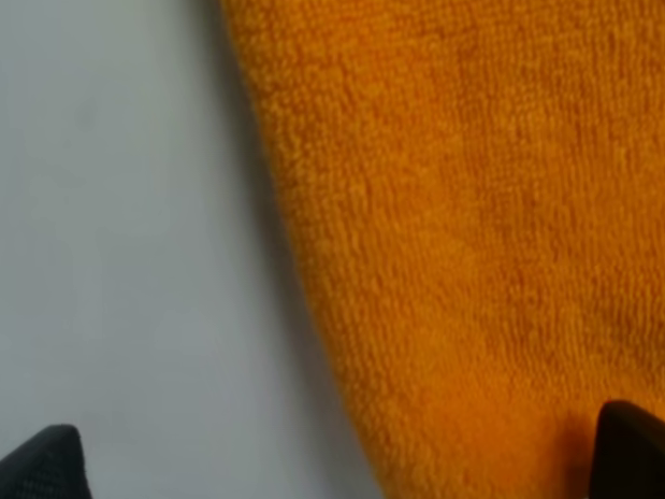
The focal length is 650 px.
Pixel (565,303) — depth? Roughly is fine. 5 inches
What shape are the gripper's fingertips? The visible fingertips are blunt with rounded corners.
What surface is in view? It is a plain, smooth, light grey or white surface.
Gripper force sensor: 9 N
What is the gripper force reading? 9 N
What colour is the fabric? Bright orange
